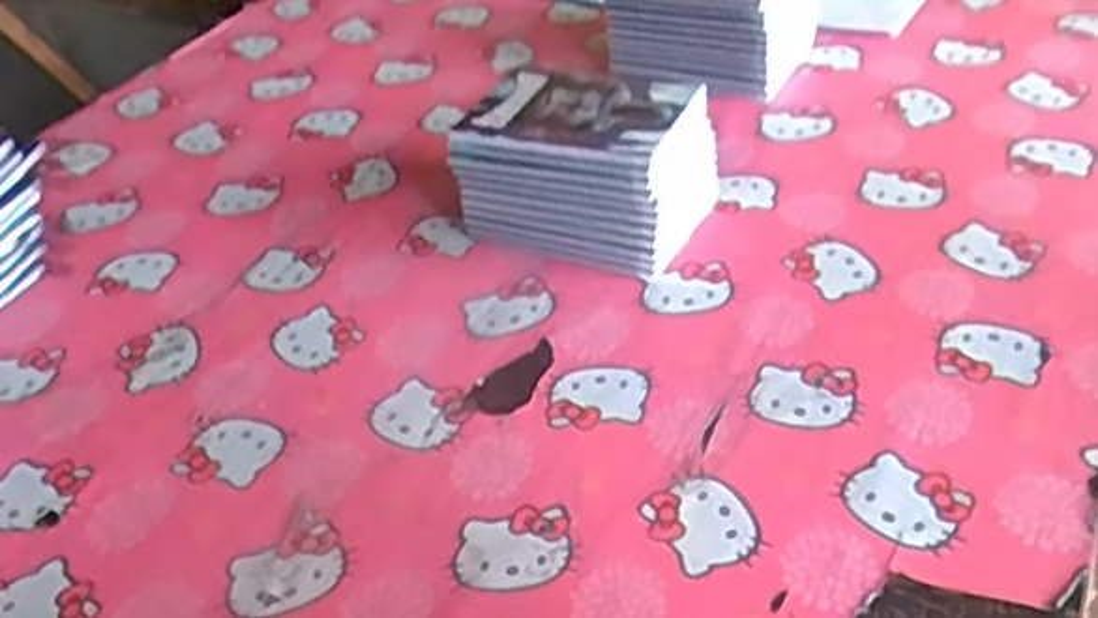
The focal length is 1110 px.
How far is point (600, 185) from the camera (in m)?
0.988
